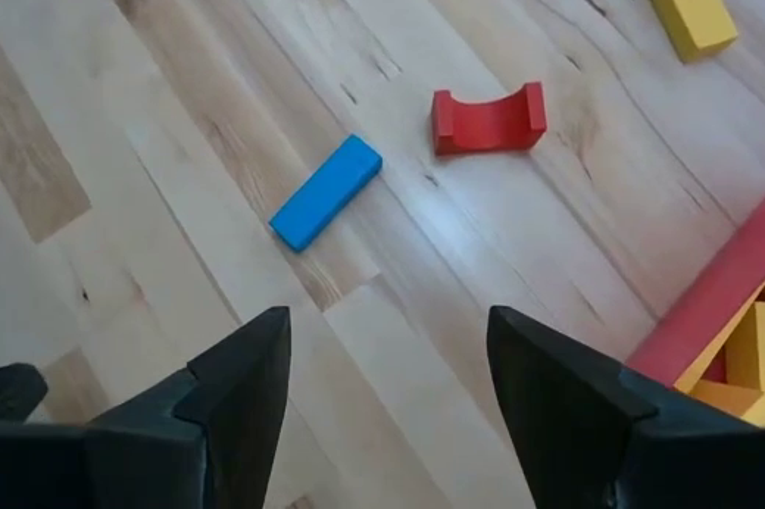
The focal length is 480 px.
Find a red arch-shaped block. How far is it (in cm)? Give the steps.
Location: (487, 119)
Opposite edges: (432, 125), (546, 114)
Size in the image = sqrt((546 - 432)^2 + (125 - 114)^2) = 115 px
True size: about 6.3 cm
Distance from the camera = focal length * true size / size in the image = 480 * 6.3 / 115 = 26.3 cm
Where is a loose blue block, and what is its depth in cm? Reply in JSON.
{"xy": [327, 193], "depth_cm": 28.6}
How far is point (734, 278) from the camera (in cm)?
22.9
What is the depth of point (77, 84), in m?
0.333
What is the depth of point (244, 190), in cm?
30.7
